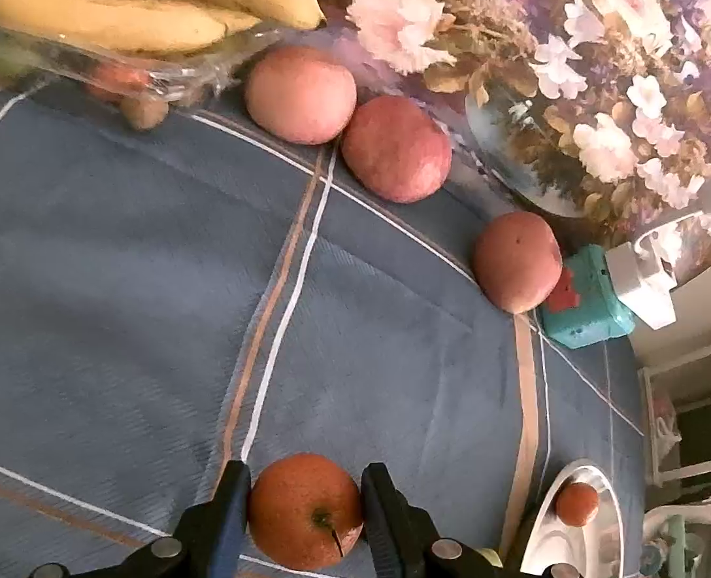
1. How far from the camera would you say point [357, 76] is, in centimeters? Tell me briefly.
The range from the camera to point [357, 76] is 27.7 centimeters.
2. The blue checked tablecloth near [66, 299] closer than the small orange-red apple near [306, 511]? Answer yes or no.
no
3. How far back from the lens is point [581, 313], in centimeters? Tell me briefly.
The camera sees point [581, 313] at a depth of 33.2 centimeters.
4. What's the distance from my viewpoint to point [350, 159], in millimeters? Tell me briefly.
In camera coordinates, point [350, 159] has a depth of 265 millimeters.
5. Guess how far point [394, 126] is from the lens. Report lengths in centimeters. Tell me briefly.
The distance between the lens and point [394, 126] is 24.6 centimeters.
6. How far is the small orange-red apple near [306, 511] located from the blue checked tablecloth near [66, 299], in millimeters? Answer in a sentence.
As the crow flies, the small orange-red apple near [306, 511] to the blue checked tablecloth near [66, 299] is 127 millimeters.
